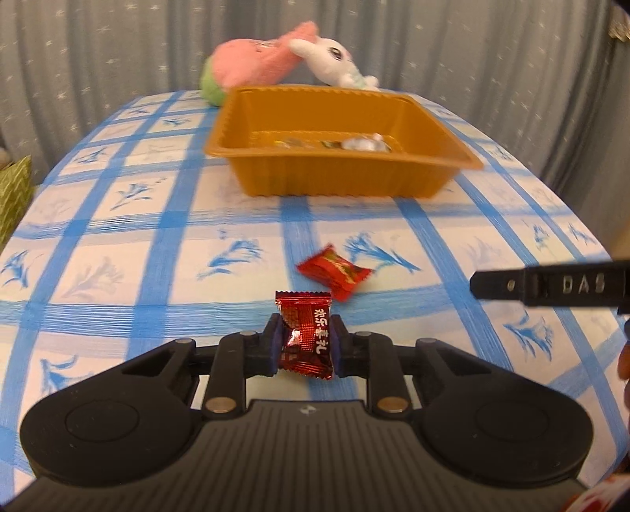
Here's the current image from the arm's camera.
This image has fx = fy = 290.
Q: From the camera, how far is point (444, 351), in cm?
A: 8 cm
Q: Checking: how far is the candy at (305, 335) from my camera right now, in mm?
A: 152 mm
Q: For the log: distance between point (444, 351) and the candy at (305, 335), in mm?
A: 83 mm
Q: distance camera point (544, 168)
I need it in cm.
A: 95 cm
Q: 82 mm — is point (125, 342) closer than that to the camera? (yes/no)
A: No
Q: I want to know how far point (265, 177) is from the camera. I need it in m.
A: 0.26 m
